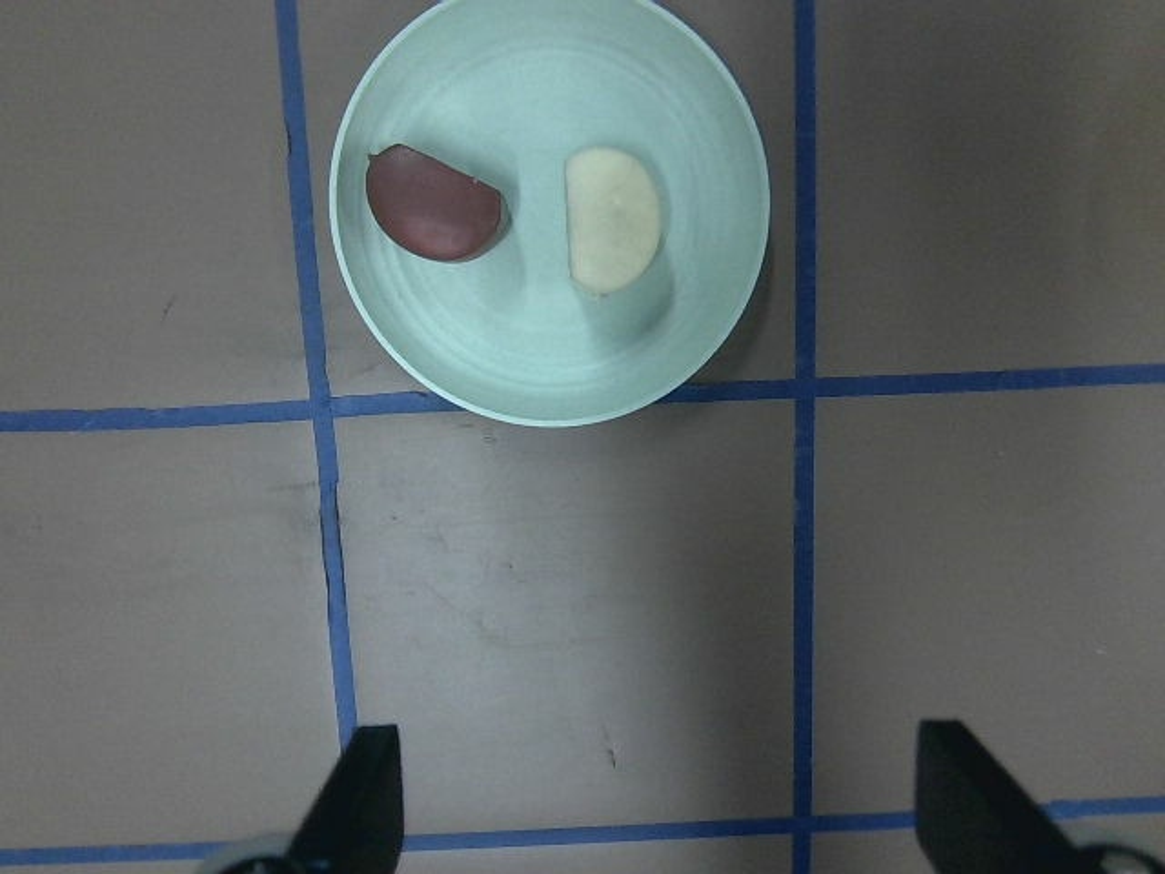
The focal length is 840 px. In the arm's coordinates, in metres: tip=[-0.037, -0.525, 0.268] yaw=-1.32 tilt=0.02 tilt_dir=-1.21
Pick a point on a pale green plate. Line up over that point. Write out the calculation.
Pale green plate: pixel (496, 86)
Spot straight below the gripper: (603, 494)
Offset right in the picture: about -0.047 m
Offset up in the picture: about 0.197 m
Picture right, in the arm's axes = (cos(yaw), sin(yaw)) = (cos(-1.32), sin(-1.32)) = (0.248, -0.969)
Picture up, in the arm's axes = (-sin(yaw), cos(yaw)) = (0.969, 0.248)
Move = offset right * picture right + offset up * picture up = -0.047 * (0.248, -0.969) + 0.197 * (0.969, 0.248) = (0.179, 0.094) m
Target = tip + move = (-0.037, -0.525) + (0.179, 0.094) = (0.142, -0.431) m
Distance to move = sqrt(0.179^2 + 0.094^2) = 0.202 m
Lined up before the move (within 0.02 m)? 0.202 >= 0.02, so no
